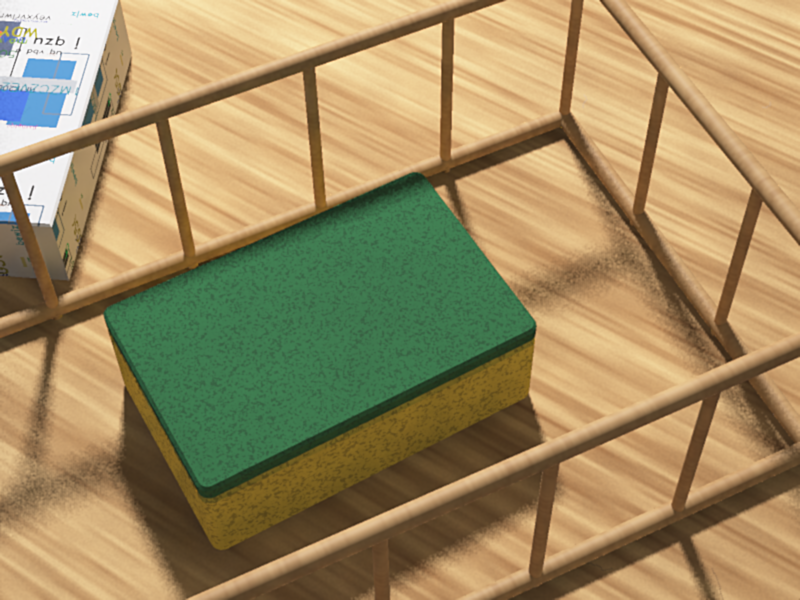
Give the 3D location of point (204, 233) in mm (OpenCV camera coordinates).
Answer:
(-67, -23, 499)

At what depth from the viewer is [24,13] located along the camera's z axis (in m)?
0.520

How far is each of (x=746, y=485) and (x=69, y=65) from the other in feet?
0.876

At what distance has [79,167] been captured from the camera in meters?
0.490

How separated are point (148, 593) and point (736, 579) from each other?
17.1 centimetres

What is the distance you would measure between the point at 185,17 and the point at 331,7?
0.057 meters

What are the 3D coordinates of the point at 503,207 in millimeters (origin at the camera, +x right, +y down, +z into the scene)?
(36, -32, 504)

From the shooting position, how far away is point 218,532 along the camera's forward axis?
0.418 meters

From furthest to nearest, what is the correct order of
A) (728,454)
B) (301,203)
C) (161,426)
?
1. (301,203)
2. (728,454)
3. (161,426)

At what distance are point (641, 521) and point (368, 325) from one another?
9.9 cm

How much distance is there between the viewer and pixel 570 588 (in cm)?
42.1

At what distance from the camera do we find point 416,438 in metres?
0.438

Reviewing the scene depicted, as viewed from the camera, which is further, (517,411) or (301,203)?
(301,203)

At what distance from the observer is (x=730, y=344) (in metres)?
0.462

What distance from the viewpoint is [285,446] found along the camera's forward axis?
40.5cm

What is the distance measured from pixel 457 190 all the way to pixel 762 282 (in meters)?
0.109

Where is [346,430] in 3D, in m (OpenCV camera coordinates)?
(-0.015, 0.037, 0.412)

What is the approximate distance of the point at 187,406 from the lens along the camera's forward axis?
413mm

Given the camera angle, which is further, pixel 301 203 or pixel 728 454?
pixel 301 203

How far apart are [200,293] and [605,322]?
13.4 centimetres

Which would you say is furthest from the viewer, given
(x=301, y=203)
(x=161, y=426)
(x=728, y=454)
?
(x=301, y=203)

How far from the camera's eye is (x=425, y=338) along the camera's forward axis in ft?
1.395
